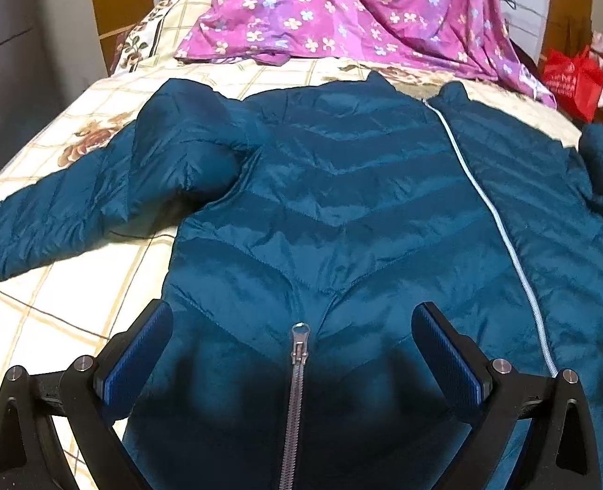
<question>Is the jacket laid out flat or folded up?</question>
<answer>The jacket is laid out flat.</answer>
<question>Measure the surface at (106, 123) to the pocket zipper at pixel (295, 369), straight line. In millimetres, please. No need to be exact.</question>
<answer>513</answer>
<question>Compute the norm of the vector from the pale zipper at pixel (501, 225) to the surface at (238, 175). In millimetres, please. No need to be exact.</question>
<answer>239</answer>
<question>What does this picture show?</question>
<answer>A blue quilted jacket is spread out on a patterned bedsheet, with a floral cloth and a red bag behind it and two gripper fingers in the foreground.</answer>
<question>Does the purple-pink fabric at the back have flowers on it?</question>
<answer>Yes, it does.</answer>
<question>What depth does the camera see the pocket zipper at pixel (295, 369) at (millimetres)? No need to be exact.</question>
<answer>148</answer>
